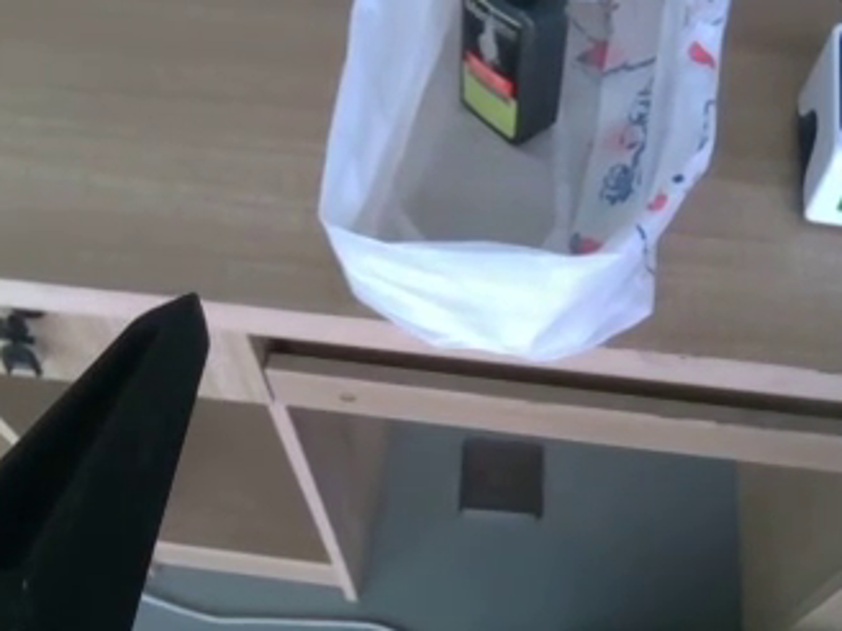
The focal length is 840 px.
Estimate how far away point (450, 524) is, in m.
1.14
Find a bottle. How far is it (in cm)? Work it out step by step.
Pixel: (514, 6)
Endpoints: (463, 23), (566, 23)
Apparent size = 566 - 463 = 103 px
True size: about 6.1 cm
Distance = focal length * true size / apparent size = 840 * 6.1 / 103 = 49.7 cm
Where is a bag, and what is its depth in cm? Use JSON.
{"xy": [440, 262], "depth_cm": 38.3}
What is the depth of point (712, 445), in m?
0.58
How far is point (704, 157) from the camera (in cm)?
41.9
